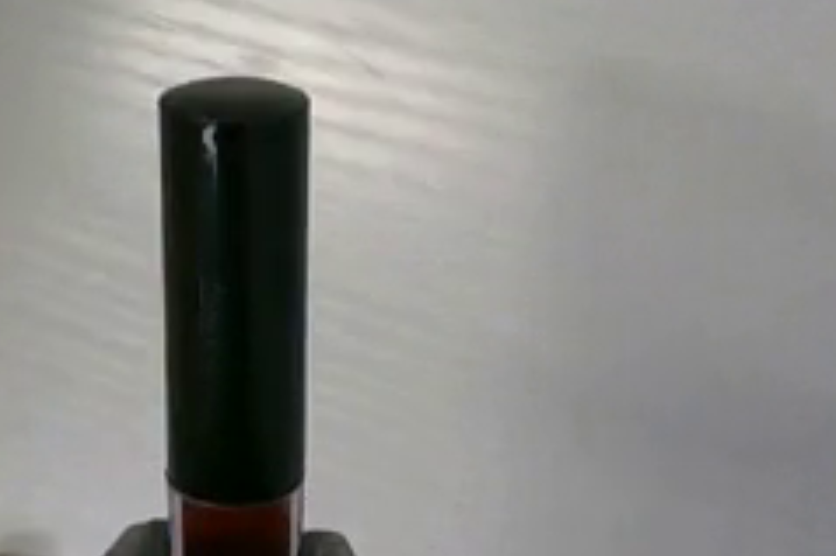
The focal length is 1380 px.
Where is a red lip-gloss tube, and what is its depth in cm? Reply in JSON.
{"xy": [232, 134], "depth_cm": 11.4}
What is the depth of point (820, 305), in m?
0.221
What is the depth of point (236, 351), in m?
0.123
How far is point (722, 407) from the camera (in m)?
0.229
